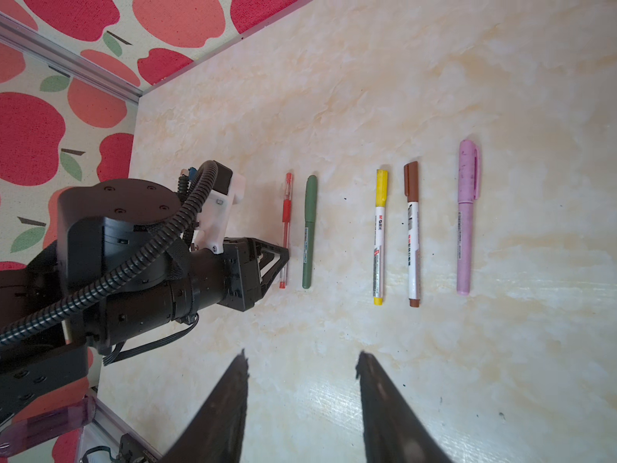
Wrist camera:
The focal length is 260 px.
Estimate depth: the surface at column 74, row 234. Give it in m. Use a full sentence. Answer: The camera sees the surface at column 74, row 234 at a depth of 0.149 meters.
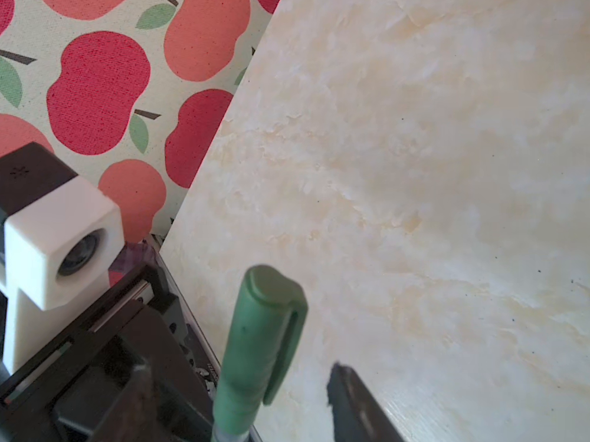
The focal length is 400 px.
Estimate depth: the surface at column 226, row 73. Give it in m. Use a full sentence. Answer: The camera sees the surface at column 226, row 73 at a depth of 0.671 meters.
